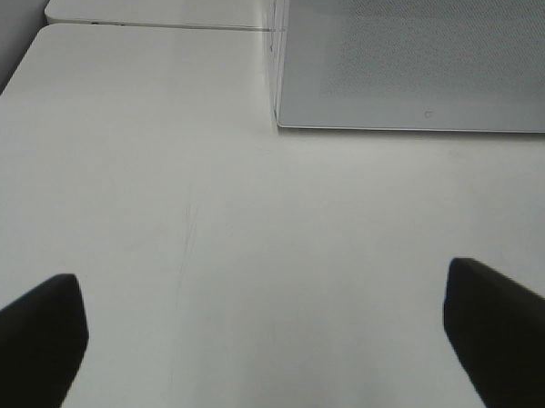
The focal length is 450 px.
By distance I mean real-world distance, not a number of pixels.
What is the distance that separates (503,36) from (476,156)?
138 mm

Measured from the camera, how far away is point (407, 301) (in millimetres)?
402

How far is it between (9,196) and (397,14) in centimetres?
42.1

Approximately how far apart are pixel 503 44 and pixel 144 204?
393 mm

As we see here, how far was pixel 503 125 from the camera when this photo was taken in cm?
53.0

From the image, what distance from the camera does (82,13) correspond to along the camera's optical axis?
2.301ft

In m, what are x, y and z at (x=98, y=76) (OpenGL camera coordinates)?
(-0.232, 0.170, -0.597)

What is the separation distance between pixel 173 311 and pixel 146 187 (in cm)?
14.8

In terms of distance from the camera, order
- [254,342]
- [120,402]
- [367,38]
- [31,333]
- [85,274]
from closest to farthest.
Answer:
[31,333]
[120,402]
[254,342]
[85,274]
[367,38]

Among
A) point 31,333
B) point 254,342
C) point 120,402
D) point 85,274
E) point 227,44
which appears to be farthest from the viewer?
point 227,44

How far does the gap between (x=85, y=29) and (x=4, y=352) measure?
69.4 cm

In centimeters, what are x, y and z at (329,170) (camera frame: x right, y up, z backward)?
(6.4, 3.8, -50.1)

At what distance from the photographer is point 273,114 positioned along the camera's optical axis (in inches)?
21.97

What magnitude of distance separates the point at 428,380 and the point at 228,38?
53.3cm

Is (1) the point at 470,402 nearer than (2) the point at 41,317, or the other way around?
(2) the point at 41,317

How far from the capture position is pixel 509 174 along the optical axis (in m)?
0.51

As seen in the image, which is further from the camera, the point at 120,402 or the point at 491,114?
the point at 491,114

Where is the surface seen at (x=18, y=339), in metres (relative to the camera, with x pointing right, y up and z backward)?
(-0.051, -0.027, -0.092)

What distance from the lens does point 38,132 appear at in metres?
0.52

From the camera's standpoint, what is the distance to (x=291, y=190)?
0.48 metres

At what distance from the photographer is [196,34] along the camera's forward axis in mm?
677

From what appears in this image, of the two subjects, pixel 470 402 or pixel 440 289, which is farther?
pixel 440 289

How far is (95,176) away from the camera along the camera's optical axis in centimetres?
48.0
